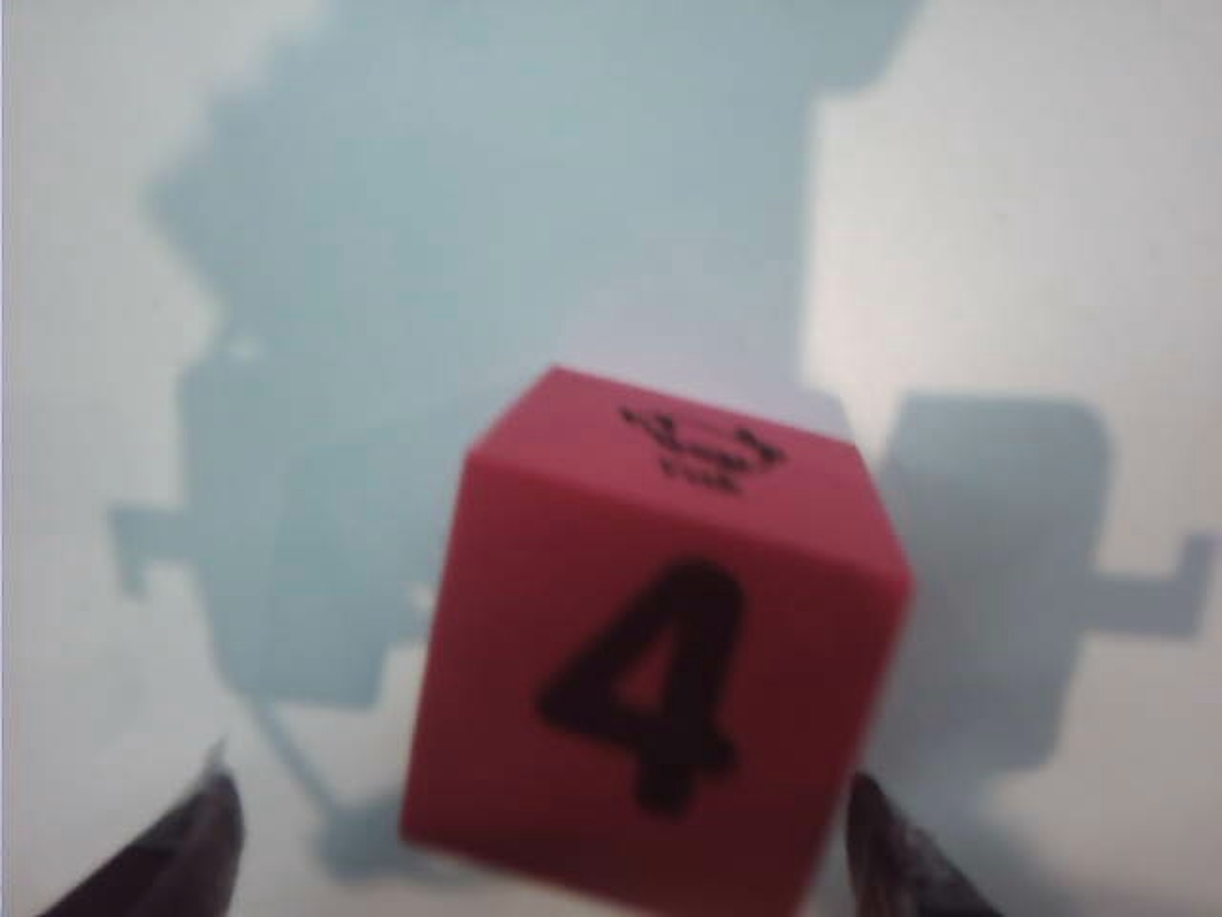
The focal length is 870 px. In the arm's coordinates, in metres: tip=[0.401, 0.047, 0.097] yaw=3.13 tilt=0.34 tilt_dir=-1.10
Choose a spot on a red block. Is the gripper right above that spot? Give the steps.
Red block: pixel (676, 587)
Where the gripper would land: (563, 742)
Error right in the picture ≈ 0.013 m
Error up in the picture ≈ 0.021 m
Picture right, in the arm's axes = (cos(yaw), sin(yaw)) = (cos(3.13), sin(3.13)) = (-1.000, 0.012)
Picture up, in the arm's axes = (-sin(yaw), cos(yaw)) = (-0.012, -1.000)
Move = error right · picture right + error up · picture up = 0.013 · (-1.000, 0.012) + 0.021 · (-0.012, -1.000) = (-0.013, -0.021) m
Goal = tip + move = (0.401, 0.047) + (-0.013, -0.021) = (0.388, 0.026) m
Length of the move = √((-0.013)² + (-0.021)²) = 0.025 m
Lined up (within 0.02 m)? 0.025 ≥ 0.02, so no
